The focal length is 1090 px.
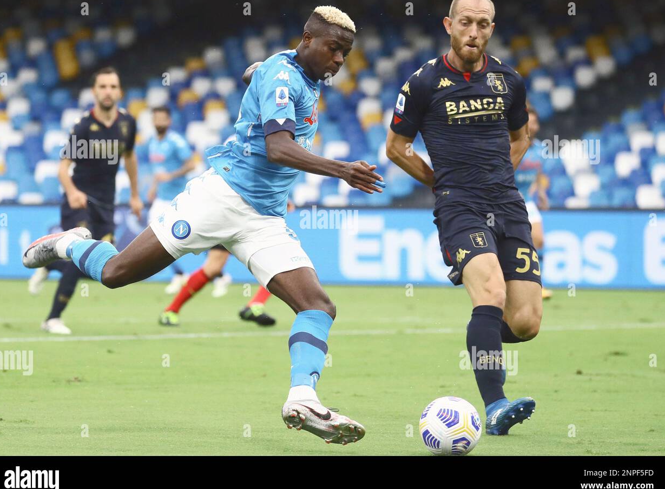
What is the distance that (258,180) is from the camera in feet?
17.9

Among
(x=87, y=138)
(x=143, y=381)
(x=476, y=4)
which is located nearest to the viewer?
(x=476, y=4)

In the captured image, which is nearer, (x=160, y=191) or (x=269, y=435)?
(x=269, y=435)

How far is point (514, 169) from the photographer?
6230 mm

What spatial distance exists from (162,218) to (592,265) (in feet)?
38.3

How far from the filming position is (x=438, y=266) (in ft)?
53.4

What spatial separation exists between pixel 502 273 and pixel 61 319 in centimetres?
657

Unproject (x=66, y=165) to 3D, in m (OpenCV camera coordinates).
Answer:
(-2.46, -0.73, 10.06)

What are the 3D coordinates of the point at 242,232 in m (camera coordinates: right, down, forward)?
(-0.46, -0.06, 5.48)

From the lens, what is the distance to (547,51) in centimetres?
2099

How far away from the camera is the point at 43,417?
5857mm

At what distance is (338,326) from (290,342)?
19.6 feet

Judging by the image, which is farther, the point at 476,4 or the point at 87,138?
the point at 87,138

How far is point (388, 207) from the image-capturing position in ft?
53.2

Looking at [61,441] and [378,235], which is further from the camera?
[378,235]

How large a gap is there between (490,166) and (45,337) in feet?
17.0

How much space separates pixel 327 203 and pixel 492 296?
12.5 meters

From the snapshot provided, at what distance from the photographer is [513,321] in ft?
19.6

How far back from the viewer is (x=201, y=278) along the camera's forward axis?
414 inches

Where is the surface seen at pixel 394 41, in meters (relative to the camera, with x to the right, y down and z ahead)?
(1.21, -3.97, 21.29)

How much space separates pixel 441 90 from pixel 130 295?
9381mm
